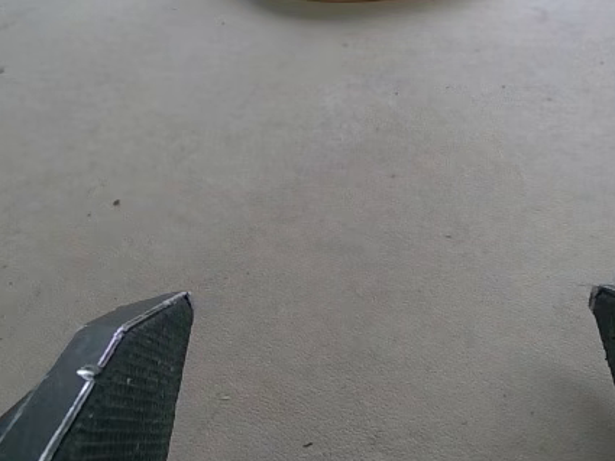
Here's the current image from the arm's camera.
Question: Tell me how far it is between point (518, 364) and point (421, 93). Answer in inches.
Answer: 3.7 inches

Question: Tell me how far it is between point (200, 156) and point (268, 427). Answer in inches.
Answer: 3.5 inches

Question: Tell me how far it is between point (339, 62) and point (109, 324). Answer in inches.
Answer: 5.4 inches

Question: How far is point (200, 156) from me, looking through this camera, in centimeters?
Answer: 16.7 centimeters

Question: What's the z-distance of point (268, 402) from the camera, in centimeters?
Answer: 10.8 centimeters

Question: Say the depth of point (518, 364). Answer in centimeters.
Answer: 10.5 centimeters

